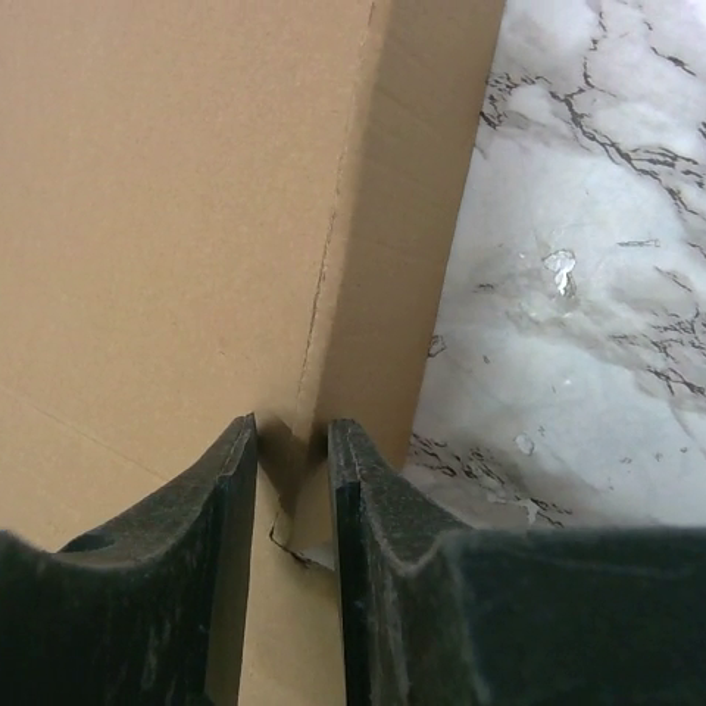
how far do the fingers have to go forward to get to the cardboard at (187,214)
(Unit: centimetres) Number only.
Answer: 6
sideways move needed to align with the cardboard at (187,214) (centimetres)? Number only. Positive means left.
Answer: 3
